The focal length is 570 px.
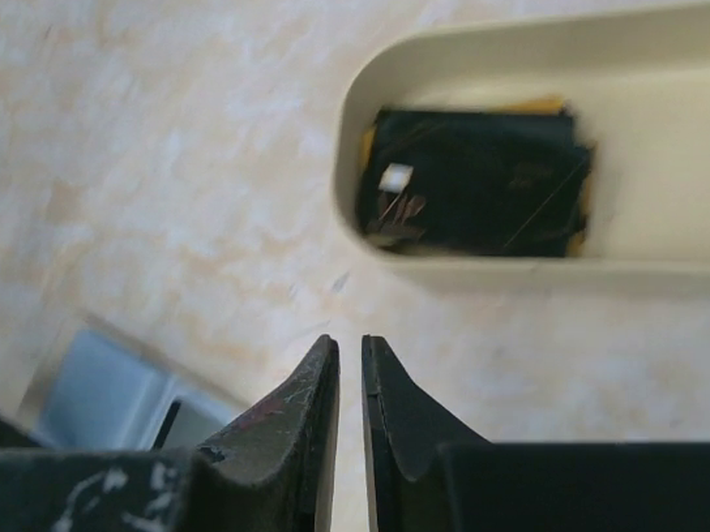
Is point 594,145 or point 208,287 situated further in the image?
point 208,287

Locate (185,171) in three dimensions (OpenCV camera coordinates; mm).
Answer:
(-93, -52, 313)

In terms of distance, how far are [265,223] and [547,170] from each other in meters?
0.139

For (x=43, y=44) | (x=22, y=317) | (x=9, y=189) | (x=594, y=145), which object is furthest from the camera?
(x=43, y=44)

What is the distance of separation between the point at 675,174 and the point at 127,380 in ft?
0.886

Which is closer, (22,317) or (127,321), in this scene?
(127,321)

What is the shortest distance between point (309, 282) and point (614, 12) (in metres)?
0.169

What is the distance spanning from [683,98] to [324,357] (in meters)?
0.200

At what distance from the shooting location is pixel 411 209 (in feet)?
0.768

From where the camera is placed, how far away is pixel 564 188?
21.4cm

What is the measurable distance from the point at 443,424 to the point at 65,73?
37.7 centimetres

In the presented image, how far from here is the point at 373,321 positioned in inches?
10.00

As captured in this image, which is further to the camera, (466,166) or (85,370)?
(85,370)

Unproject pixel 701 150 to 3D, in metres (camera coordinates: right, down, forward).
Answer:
(0.140, -0.047, 0.223)

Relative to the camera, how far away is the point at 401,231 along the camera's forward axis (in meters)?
0.233

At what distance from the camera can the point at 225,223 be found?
0.295 m

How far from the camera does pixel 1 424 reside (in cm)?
25.5

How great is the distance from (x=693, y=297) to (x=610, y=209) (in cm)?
4.7

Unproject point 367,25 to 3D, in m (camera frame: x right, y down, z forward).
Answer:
(0.007, -0.127, 0.297)

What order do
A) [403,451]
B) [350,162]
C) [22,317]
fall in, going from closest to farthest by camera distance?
[403,451] < [350,162] < [22,317]

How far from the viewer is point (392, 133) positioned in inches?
9.70

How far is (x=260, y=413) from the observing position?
0.093 m

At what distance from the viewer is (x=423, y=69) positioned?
0.252 meters
